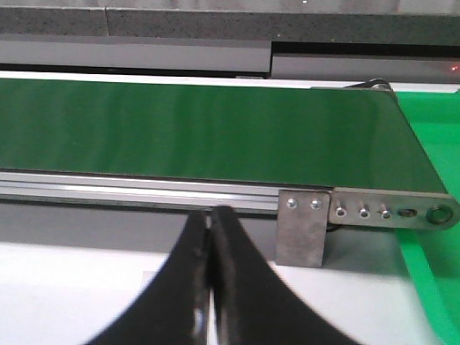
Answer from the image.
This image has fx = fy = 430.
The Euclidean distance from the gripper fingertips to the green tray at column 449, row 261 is 27 cm.
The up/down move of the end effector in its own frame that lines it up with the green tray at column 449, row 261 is 13 cm down.
